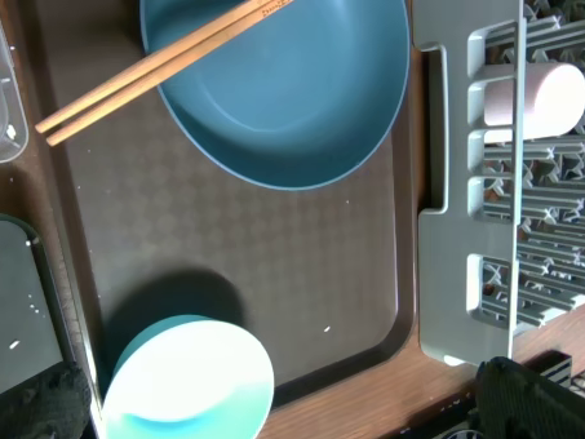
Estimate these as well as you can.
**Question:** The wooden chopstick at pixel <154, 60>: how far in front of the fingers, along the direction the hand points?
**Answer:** 17.4 cm

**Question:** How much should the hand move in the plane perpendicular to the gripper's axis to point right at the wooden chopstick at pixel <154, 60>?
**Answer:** Left 6.8 cm, up 5.7 cm

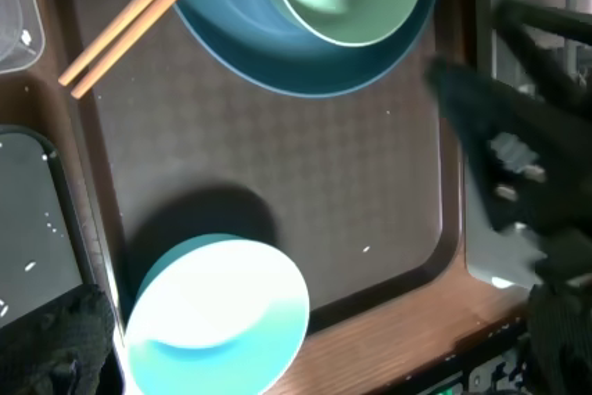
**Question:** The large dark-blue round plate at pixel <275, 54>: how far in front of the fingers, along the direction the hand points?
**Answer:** 24.1 cm

